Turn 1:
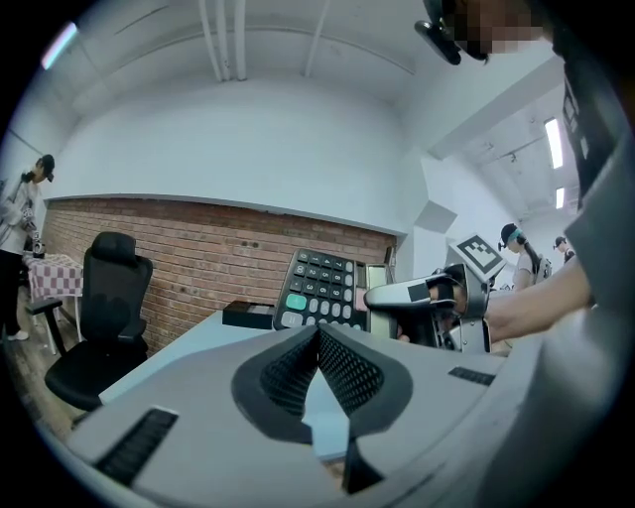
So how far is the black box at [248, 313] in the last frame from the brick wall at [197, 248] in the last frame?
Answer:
0.549 metres
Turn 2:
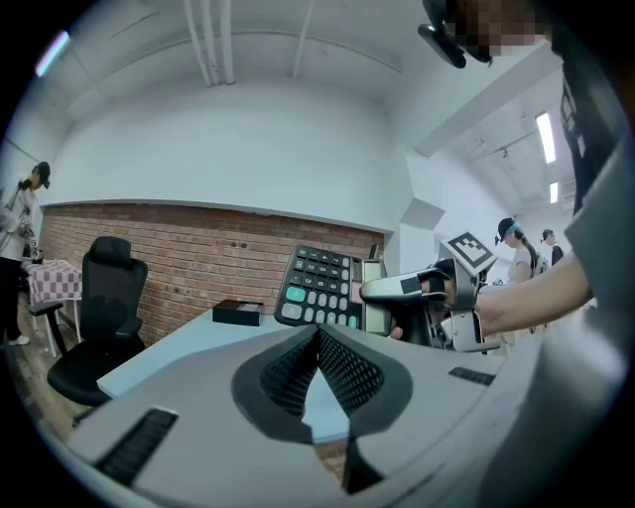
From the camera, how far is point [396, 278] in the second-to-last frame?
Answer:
1.075 metres
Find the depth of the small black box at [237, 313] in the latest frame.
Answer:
0.673 metres
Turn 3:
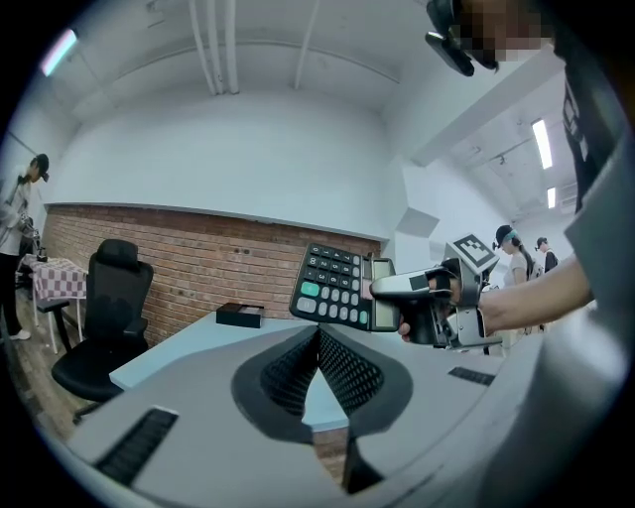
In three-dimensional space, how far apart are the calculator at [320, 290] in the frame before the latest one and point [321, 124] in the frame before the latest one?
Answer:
1.344 metres
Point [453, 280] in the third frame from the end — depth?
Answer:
0.143 metres
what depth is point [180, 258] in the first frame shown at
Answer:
0.762 metres
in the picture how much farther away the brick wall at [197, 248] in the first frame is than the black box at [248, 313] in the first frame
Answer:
0.149 metres
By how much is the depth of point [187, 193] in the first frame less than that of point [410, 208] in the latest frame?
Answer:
0.248 metres
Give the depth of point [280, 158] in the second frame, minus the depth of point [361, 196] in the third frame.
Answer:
-0.204 metres
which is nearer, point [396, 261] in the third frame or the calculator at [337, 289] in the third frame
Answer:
the calculator at [337, 289] in the third frame
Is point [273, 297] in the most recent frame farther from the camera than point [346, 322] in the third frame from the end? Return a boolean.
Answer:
true
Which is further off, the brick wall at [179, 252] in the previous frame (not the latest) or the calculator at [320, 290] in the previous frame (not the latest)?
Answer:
the brick wall
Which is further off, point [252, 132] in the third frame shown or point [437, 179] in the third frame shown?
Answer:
point [437, 179] in the third frame shown
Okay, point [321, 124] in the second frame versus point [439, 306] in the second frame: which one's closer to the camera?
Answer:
point [439, 306] in the second frame
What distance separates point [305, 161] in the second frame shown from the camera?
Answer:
0.924 metres
